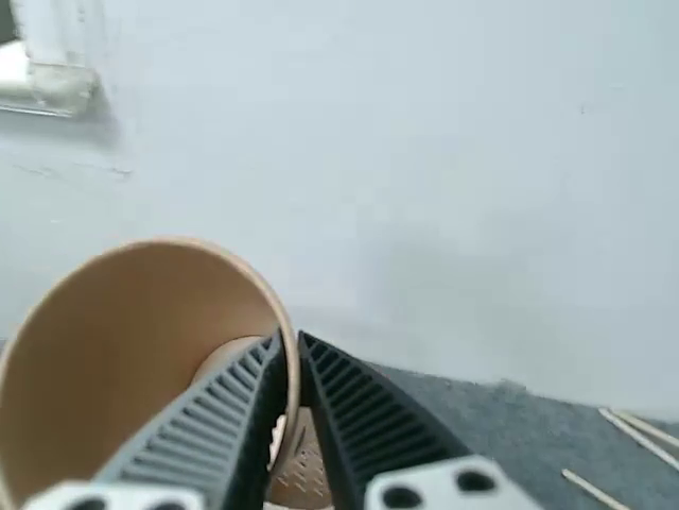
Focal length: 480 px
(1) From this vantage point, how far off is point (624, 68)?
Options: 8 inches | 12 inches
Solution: 12 inches
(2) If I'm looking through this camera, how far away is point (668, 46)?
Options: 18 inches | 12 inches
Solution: 12 inches
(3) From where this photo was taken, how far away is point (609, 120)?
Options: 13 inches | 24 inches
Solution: 13 inches
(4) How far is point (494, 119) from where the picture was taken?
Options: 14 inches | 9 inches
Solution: 14 inches
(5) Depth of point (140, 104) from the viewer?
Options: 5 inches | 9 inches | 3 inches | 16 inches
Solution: 16 inches
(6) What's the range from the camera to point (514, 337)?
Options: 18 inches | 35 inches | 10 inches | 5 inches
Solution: 18 inches
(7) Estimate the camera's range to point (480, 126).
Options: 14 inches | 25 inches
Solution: 14 inches
